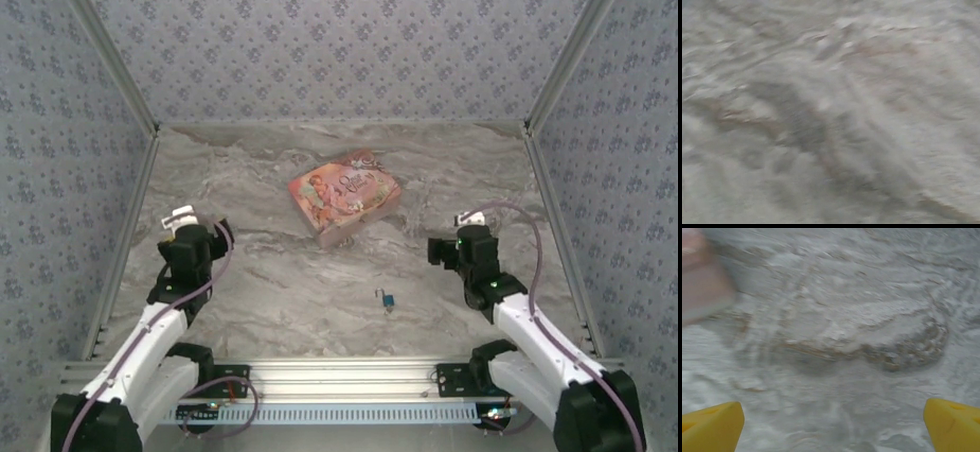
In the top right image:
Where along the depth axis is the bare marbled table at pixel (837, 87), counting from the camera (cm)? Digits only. 29.5
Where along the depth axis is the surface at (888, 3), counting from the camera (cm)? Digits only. 36.8
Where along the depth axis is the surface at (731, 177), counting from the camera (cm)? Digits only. 24.1
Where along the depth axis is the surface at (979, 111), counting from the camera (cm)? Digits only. 29.4
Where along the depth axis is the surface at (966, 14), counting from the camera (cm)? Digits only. 36.9
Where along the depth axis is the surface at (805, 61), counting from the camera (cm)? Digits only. 30.8
